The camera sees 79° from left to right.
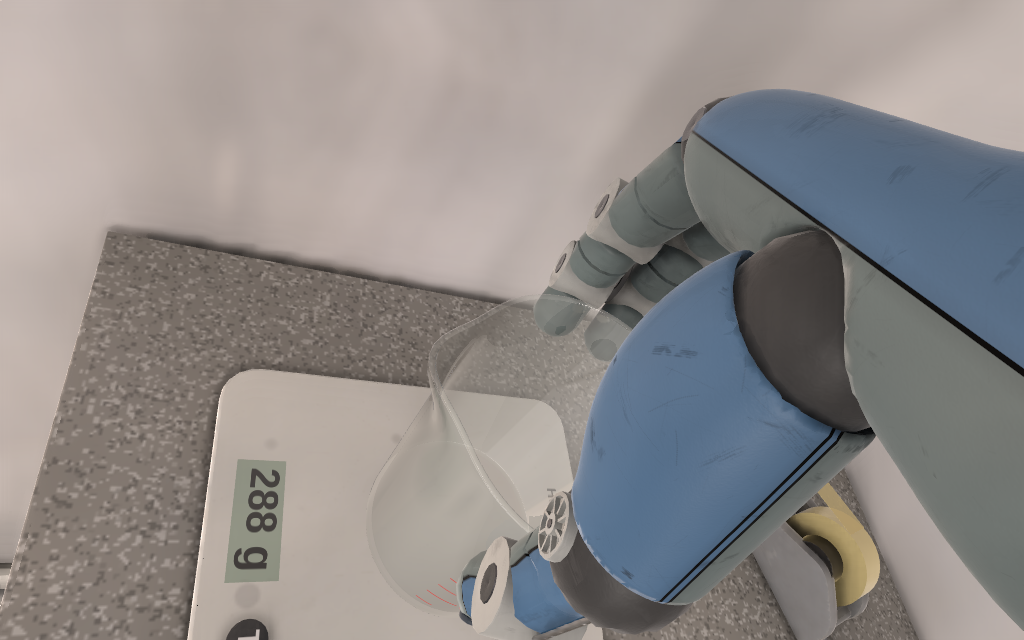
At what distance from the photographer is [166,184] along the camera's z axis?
14.24 inches

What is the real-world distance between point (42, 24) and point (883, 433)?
13.99 inches

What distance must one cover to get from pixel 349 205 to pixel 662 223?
23.7 centimetres

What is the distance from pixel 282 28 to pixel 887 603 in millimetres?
607

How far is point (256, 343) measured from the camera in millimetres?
378

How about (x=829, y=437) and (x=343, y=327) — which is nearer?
(x=829, y=437)

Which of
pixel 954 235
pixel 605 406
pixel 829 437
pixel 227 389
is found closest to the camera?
pixel 954 235

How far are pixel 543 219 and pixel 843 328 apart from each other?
1.112 ft

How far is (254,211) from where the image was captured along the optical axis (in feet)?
1.275

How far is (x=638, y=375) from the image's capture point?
0.125 meters

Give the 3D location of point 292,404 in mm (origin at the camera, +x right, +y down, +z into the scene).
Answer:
(-123, 47, 349)

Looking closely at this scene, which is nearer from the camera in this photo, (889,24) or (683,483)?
(683,483)

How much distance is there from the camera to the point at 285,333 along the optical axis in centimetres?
39.1

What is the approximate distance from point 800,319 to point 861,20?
31.1 centimetres

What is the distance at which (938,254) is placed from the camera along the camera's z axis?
3.38 inches

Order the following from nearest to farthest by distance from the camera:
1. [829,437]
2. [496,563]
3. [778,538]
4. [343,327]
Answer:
[829,437] → [496,563] → [343,327] → [778,538]

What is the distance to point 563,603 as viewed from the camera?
165mm

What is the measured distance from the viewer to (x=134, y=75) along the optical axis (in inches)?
11.94

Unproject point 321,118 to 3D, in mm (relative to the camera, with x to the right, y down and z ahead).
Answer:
(-104, -110, 338)

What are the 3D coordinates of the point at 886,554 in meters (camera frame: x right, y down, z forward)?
(0.330, 0.207, 0.548)

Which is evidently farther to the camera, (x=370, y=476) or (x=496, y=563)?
(x=370, y=476)

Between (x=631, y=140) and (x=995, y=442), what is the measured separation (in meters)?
0.334

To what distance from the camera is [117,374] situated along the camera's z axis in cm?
33.1
